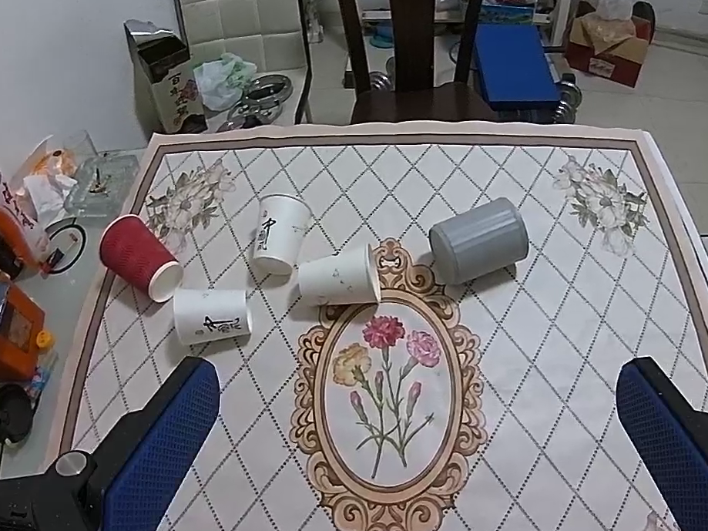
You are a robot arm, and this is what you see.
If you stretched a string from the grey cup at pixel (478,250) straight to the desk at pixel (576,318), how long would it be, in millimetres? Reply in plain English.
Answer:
The grey cup and the desk sit about 159 mm from each other.
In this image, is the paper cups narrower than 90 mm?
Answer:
yes
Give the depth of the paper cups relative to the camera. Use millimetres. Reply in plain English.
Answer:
The paper cups have a depth from the camera of 542 mm.
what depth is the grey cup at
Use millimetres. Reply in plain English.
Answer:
The depth of the grey cup is 555 mm.
